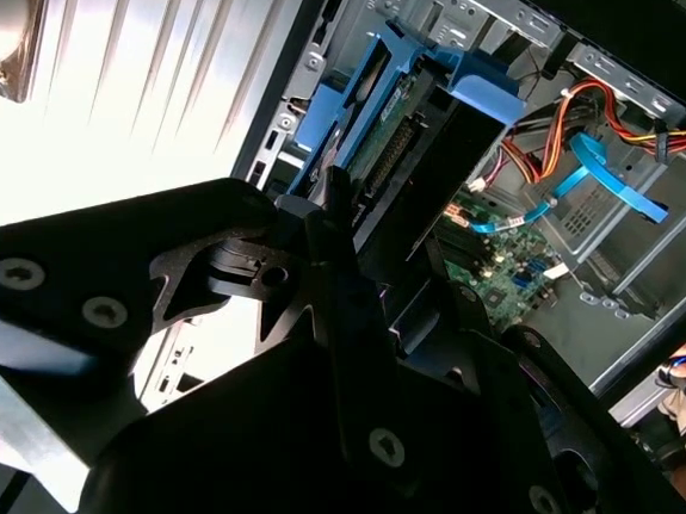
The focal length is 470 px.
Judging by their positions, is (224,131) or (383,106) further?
(224,131)

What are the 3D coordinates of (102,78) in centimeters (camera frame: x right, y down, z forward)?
(-22.3, -16.6, 43.2)

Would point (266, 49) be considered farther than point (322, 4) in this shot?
Yes

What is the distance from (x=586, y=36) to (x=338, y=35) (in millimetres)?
134

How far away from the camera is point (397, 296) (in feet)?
0.459

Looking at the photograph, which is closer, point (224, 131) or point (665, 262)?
point (665, 262)

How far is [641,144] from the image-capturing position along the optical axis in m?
0.286

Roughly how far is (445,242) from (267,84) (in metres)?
0.279

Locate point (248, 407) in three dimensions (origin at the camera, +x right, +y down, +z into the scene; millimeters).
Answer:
(-14, 22, 70)

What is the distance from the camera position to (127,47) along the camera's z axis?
41.8 centimetres

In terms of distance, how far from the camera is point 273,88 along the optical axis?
0.270m

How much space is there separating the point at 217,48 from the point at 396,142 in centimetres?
34.6

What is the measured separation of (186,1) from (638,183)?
388mm

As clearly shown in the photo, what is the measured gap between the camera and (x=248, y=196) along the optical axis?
0.352ft

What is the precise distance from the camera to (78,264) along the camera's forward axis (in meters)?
0.074

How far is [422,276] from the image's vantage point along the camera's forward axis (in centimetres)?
13.5

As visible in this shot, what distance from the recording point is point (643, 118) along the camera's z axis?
33.0 cm

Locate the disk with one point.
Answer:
(365, 109)
